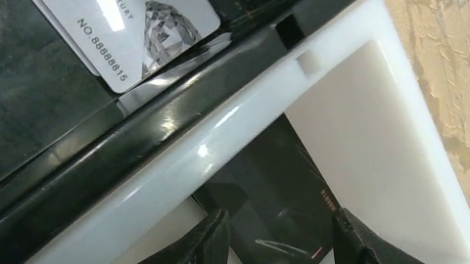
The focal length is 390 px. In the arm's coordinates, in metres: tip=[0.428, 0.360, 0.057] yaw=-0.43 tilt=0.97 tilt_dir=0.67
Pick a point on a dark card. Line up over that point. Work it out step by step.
Dark card: pixel (282, 230)
Going straight down, the gripper lands at: (244, 206)
Offset right in the picture ~ 0.021 m
Offset up in the picture ~ -0.014 m
Picture right, in the arm's axes = (cos(yaw), sin(yaw)) = (cos(-0.43), sin(-0.43)) = (0.909, -0.417)
Picture up, in the arm's axes = (-sin(yaw), cos(yaw)) = (0.417, 0.909)
Move = offset right * picture right + offset up * picture up = 0.021 * (0.909, -0.417) + (-0.014) * (0.417, 0.909) = (0.013, -0.021) m
New position = tip + move = (0.428, 0.360) + (0.013, -0.021) = (0.441, 0.339) m
Distance to move = sqrt(0.013**2 + (-0.021)**2) = 0.025 m
Lined up to begin with (within 0.02 m)? 0.025 >= 0.02, so no
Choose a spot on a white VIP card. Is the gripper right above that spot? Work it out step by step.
White VIP card: pixel (130, 23)
Going straight down, the gripper lands at: (244, 206)
Offset right in the picture ~ -0.048 m
Offset up in the picture ~ 0.074 m
Picture right, in the arm's axes = (cos(yaw), sin(yaw)) = (cos(-0.43), sin(-0.43)) = (0.909, -0.417)
Picture up, in the arm's axes = (-sin(yaw), cos(yaw)) = (0.417, 0.909)
Move = offset right * picture right + offset up * picture up = -0.048 * (0.909, -0.417) + 0.074 * (0.417, 0.909) = (-0.013, 0.087) m
New position = tip + move = (0.428, 0.360) + (-0.013, 0.087) = (0.415, 0.447) m
Distance to move = sqrt((-0.013)**2 + 0.087**2) = 0.088 m
Lined up (within 0.02 m)? 0.088 >= 0.02, so no
